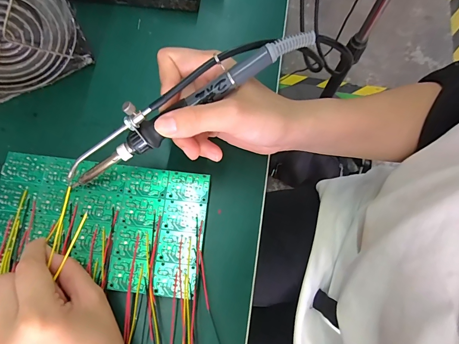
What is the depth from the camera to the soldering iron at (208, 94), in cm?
21.4
